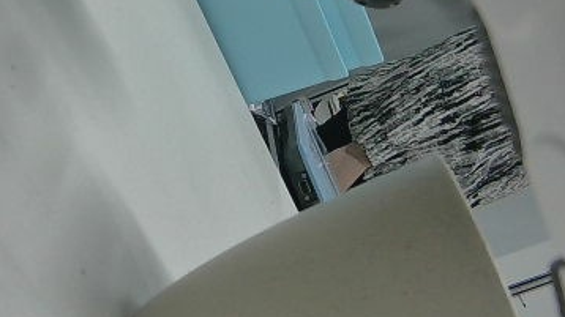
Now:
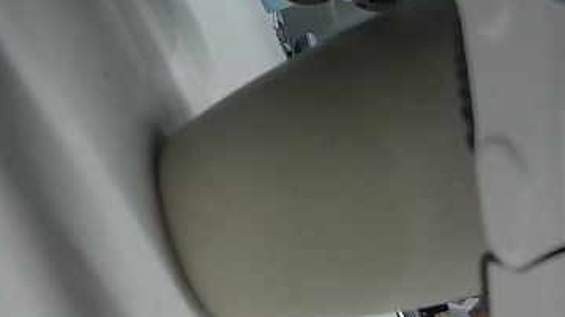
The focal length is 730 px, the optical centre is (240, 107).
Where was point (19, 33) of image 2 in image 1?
[11, 283]
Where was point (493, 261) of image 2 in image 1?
on the gripper
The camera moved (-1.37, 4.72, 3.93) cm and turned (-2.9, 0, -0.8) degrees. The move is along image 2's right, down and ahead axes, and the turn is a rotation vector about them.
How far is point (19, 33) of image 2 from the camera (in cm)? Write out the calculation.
In image 1: (11, 283)
Lens distortion: small
Without the rotation = (11, 283) rotated by (2.9, 0, 0.8) degrees = (11, 241)
Disparity in y = 241 - 33 = 208 px
Pixels from centre = 241 - 107 = 134 px
Depth = (focal length · move down - pixels from centre · move ahead) / disparity = (730 · 4.72 - 134 · 3.93) / 208 = (3445.6 - 526.62) / 208 = 2918.98 / 208 = 14.0 cm
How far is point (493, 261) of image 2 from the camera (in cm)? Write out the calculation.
In image 1: it moves with the camera, so can't triangulate
Estimated depth ≈ 9.8 cm
